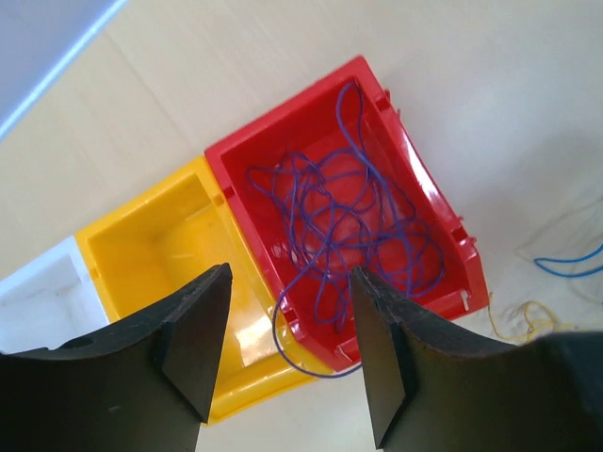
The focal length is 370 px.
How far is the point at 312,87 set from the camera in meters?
0.231

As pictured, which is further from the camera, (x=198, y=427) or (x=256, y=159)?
(x=256, y=159)

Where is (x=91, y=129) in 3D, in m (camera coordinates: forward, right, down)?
(0.363, -0.211, -0.101)

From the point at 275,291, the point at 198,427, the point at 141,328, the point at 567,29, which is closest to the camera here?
the point at 141,328

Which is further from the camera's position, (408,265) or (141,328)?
(408,265)

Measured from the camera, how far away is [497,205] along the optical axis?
10.84 inches

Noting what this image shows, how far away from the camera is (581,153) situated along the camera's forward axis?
26.2 centimetres

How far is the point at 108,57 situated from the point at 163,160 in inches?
4.75

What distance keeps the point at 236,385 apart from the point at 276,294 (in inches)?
3.64

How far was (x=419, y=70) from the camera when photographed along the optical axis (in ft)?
0.945

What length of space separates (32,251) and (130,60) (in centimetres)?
22.2

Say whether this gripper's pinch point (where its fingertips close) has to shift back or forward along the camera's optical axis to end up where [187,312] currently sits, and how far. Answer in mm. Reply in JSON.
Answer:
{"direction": "back", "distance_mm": 52}

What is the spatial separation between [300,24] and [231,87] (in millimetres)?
79

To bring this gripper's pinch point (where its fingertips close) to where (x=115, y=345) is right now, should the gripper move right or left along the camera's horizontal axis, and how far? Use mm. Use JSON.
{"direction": "left", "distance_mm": 31}

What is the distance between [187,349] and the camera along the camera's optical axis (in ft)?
0.317

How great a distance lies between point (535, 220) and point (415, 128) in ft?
0.368

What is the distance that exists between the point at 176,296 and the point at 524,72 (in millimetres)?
292

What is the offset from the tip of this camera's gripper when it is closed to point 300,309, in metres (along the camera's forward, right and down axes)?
(0.089, 0.003, 0.034)

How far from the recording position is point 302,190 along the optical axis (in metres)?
0.305

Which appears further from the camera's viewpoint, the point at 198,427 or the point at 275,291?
the point at 275,291

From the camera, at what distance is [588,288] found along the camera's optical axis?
26.2cm

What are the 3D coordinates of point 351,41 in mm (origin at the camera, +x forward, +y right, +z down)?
(301, 39, -156)

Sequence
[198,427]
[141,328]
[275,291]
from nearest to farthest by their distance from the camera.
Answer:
[141,328]
[198,427]
[275,291]

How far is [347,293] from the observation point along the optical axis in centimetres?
29.7

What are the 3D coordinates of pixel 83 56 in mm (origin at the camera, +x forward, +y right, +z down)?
(364, -221, -175)

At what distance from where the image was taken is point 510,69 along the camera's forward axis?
27.3 centimetres

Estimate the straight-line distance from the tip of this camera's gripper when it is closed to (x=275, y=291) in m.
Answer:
0.088
